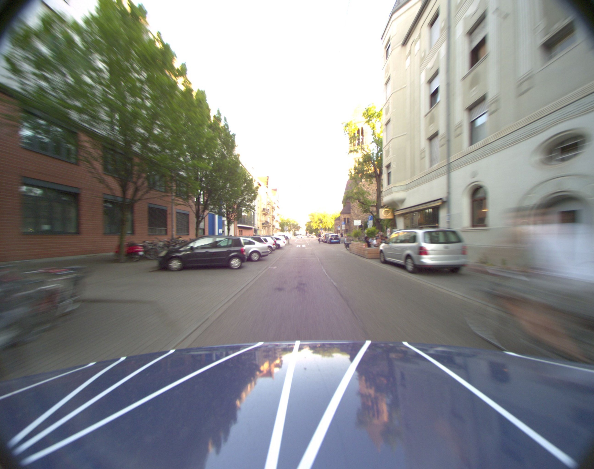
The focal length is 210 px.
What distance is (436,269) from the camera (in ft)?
22.3

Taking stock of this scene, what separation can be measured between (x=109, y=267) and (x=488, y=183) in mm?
16924

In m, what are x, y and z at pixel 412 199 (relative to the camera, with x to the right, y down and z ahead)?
(8.18, -2.70, 14.96)

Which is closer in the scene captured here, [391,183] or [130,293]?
[130,293]

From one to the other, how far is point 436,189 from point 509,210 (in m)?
4.65

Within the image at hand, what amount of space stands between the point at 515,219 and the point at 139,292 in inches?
507

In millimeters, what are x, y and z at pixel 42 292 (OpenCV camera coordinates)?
(-4006, 874, 3275)

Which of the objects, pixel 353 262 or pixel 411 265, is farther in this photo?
pixel 353 262

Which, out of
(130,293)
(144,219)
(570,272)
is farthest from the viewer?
(144,219)

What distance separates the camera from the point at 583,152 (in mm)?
6005

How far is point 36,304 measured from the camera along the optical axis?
10.6ft

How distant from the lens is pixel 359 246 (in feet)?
45.8

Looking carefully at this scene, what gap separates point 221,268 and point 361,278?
6.83m

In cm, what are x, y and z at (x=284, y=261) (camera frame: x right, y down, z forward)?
(-91, 159, 1334)

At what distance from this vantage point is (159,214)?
17716 millimetres

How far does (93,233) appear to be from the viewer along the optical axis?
39.5 ft

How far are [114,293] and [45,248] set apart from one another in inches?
308

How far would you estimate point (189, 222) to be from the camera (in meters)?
22.3

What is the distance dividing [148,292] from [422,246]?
8691 mm

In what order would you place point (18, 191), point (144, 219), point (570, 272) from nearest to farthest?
point (570, 272), point (18, 191), point (144, 219)

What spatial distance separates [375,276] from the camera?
809 centimetres

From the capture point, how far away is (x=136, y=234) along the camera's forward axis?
15.2 m

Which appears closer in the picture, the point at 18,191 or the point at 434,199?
the point at 18,191
